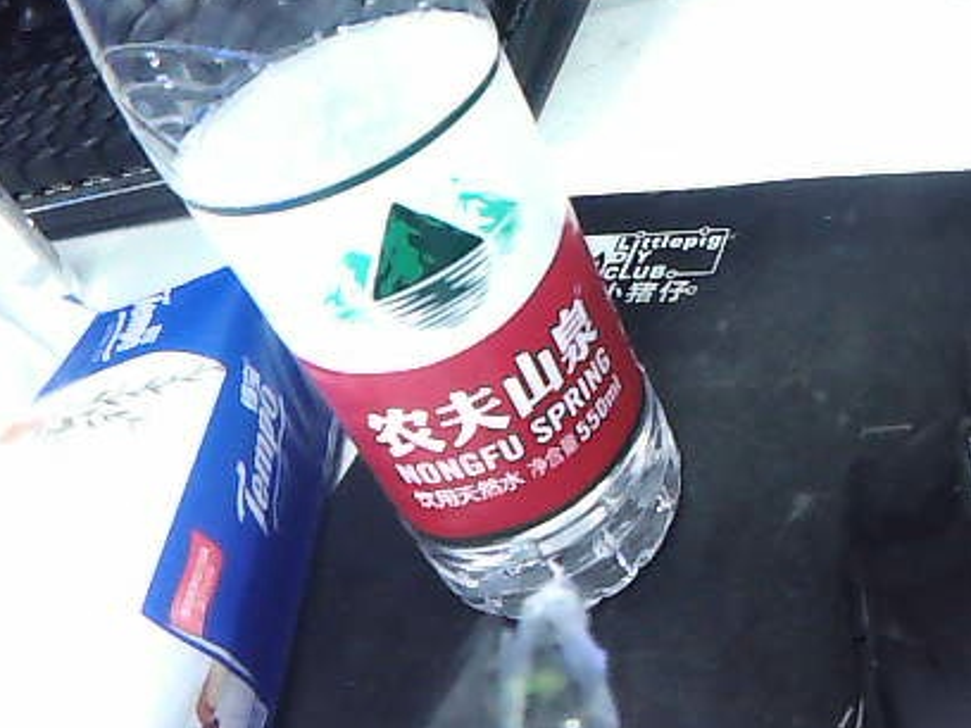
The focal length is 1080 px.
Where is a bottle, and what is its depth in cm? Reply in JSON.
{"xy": [282, 20], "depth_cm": 16.0}
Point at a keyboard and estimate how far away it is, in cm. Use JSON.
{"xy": [13, 86], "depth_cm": 57.2}
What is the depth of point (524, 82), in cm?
43.3
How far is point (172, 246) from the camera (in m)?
0.464
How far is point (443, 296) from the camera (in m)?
0.186
